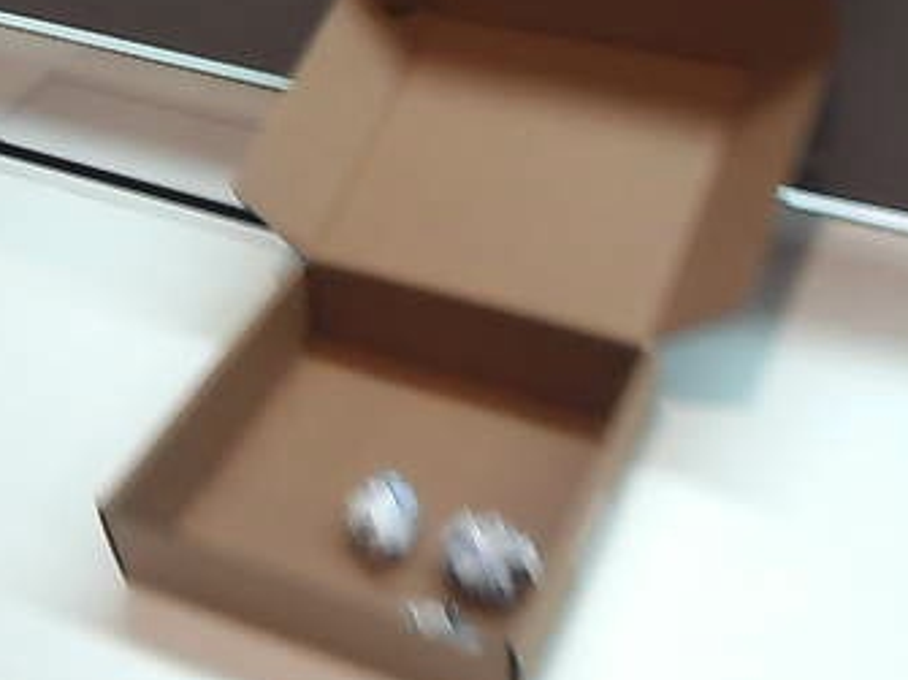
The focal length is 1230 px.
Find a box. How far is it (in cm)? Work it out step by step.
Pixel: (521, 153)
Edges: (238, 179), (650, 352)
Apparent size = √((650 - 238)² + (352 - 179)²) = 447 px
Physical size ≈ 24.0 cm
Distance = focal length · physical size / apparent size = 1230 · 24.0 / 447 = 66.0 cm
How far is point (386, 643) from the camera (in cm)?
51.8
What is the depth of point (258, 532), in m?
0.608
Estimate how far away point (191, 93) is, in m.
0.903
